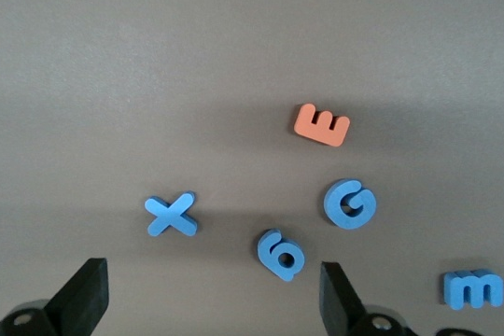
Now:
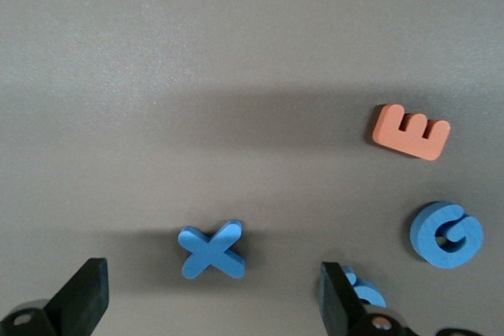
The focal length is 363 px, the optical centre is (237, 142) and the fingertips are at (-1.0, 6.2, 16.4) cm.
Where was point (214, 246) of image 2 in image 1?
[172, 211]
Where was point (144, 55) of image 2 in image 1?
[120, 64]
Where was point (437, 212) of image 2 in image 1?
[341, 186]
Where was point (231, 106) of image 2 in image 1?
[187, 104]
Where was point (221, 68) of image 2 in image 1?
[179, 74]
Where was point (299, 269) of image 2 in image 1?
[239, 230]
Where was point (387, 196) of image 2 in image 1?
[306, 174]
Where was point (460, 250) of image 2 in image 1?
[359, 215]
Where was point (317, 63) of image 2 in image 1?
[252, 72]
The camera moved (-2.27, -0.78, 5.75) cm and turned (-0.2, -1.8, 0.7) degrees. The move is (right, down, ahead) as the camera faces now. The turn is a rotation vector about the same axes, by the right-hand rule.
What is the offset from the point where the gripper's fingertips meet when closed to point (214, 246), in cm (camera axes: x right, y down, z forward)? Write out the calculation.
Match in image 1: (172, 211)
Lens distortion: small
Corrected for the turn = (172, 211) rotated by (0.2, 1.8, -0.7) degrees = (185, 210)
Shift in y = 210 − 246 = -36 px
Pixels from centre = 210 − 142 = 68 px
Depth = (focal length × move down − pixels from centre × move ahead) / shift = (363 × (-0.78) − 68 × 5.75) / (-36) = (-283.14 − 391) / (-36) = -674.14 / (-36) = 18.7 cm
Right of the camera = (x − centre x) × depth / focal length = (214 − 237) × 18.7 / 363 = -1.2 cm
Down from the camera = (y − centre y) × depth / focal length = (246 − 142) × 18.7 / 363 = 5.4 cm
From the fingertips = (right, down, depth) − fingertips = (-1.2, 5.4, 18.7) − (-1.0, 6.2, 16.4) = (-0.2, -0.8, 2.3) cm
Would closing now pinch that exact spot? no
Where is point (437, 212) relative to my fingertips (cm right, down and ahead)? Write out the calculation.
Match in image 1: (341, 186)
Lens distortion: small
Corrected for the turn = (341, 186) rotated by (0.2, 1.8, -0.7) degrees = (354, 184)
Shift in x = 354 − 437 = -83 px
Pixels from centre = 354 − 237 = 117 px
Depth = (focal length × move right − pixels from centre × move ahead) / shift = (363 × (-2.27) − 117 × 5.75) / (-83) = (-824.01 − 672.75) / (-83) = -1496.76 / (-83) = 18.0 cm
Right of the camera = (x − centre x) × depth / focal length = (437 − 237) × 18.0 / 363 = 9.9 cm
Down from the camera = (y − centre y) × depth / focal length = (212 − 142) × 18.0 / 363 = 3.5 cm
From the fingertips = (right, down, depth) − fingertips = (9.9, 3.5, 18.0) − (-1.0, 6.2, 16.4) = (10.9, -2.7, 1.6) cm
Would closing now pinch that exact spot? no
